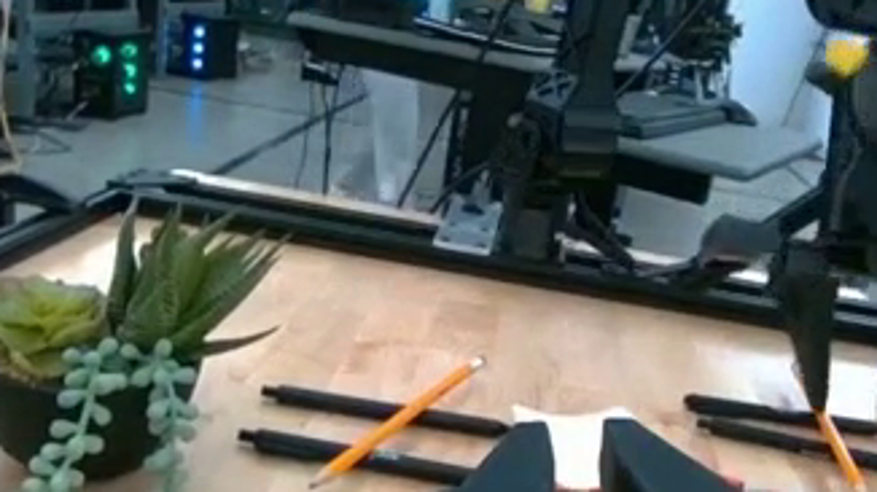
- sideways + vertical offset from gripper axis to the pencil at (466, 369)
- Left by 0.025 m; down by 0.175 m.
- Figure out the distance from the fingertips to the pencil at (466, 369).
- Approx. 0.441 m.
